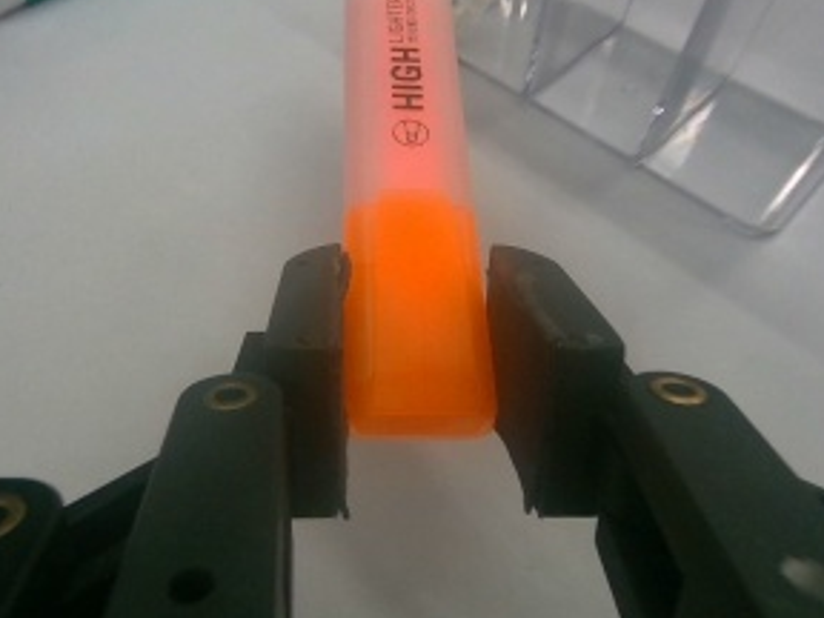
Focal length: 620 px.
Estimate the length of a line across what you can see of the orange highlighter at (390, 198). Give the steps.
Physical span ≈ 2.2 cm
Endpoints: (347, 198), (467, 198)
Apparent span = 467 − 347 = 120 px
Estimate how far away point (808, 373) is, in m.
0.15
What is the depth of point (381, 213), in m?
0.11
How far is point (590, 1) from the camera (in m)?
0.23
